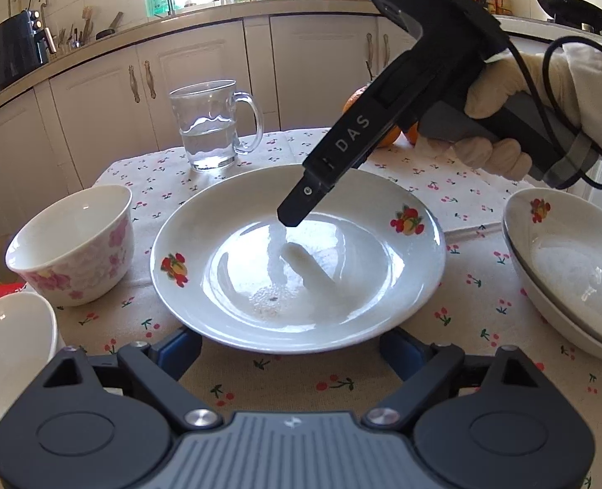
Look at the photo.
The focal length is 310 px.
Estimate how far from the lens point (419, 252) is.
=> That's 17.6 centimeters.
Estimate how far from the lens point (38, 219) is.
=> That's 18.7 centimeters.
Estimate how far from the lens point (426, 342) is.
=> That's 15.2 centimeters.
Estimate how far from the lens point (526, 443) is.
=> That's 4.1 centimeters.
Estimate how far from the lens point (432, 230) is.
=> That's 17.6 centimeters.
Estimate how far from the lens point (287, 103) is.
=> That's 102.1 centimeters.
